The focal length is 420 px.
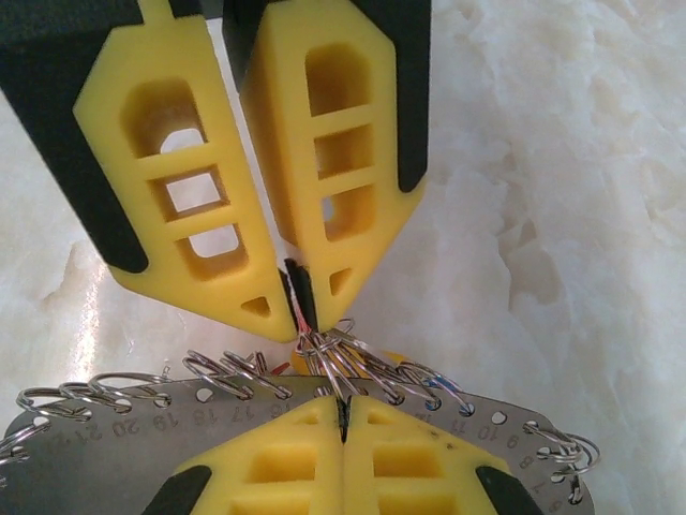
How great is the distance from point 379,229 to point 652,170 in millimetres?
209

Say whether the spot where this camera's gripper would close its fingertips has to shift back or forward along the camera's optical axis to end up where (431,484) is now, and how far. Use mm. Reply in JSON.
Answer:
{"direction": "back", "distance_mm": 33}

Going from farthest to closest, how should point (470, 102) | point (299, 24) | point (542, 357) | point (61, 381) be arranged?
point (470, 102) → point (542, 357) → point (61, 381) → point (299, 24)

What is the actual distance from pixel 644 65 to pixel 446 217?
0.16 m

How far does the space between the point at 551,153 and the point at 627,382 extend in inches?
4.43

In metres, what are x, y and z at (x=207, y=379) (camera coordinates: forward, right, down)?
(0.101, -0.033, 0.028)

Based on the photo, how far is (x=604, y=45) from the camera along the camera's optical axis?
24.1 cm

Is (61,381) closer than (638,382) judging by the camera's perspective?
Yes

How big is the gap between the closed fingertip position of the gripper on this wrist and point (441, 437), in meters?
0.03

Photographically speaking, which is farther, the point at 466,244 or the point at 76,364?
the point at 466,244

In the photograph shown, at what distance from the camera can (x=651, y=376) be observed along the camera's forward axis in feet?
0.60

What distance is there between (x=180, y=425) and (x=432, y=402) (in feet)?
0.20

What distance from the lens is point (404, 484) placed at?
0.197 feet

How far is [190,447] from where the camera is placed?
10.2cm

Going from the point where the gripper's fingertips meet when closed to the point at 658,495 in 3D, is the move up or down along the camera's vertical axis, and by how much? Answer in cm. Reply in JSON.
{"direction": "down", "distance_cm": 5.8}

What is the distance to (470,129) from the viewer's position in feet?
0.69

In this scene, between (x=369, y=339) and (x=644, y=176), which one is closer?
(x=369, y=339)

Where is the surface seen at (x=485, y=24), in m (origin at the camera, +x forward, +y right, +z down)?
(0.233, 0.079, -0.132)

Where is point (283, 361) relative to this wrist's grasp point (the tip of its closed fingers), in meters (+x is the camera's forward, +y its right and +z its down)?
(0.070, -0.024, 0.003)

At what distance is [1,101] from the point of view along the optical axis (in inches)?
7.01

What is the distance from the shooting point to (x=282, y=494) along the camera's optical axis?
59 mm

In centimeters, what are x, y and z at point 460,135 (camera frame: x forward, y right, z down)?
(20.7, 5.8, -6.2)

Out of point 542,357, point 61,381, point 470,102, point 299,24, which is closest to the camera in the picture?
point 299,24

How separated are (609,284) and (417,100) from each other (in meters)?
0.17

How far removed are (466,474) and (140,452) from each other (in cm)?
7.9

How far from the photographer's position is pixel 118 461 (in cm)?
10.0

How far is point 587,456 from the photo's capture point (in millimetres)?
164
